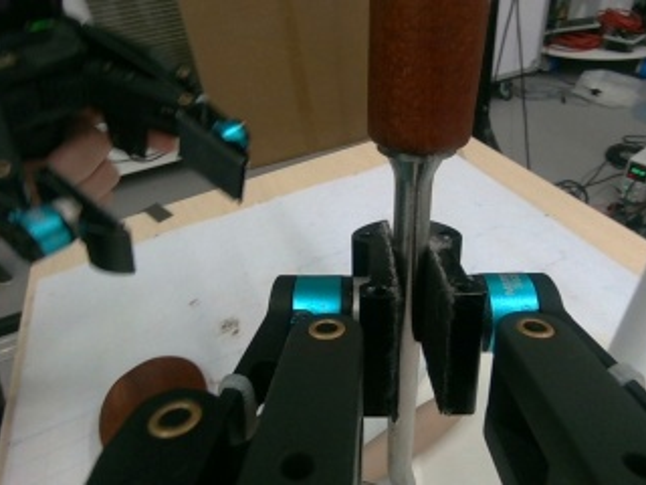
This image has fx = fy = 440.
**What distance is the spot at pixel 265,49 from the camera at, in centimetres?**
169.2

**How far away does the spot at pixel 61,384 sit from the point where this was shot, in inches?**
14.4

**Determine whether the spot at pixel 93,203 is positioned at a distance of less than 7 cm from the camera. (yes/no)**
no

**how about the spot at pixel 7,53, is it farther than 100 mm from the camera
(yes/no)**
yes

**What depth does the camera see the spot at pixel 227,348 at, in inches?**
14.6

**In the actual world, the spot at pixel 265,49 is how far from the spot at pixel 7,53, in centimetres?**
165.2

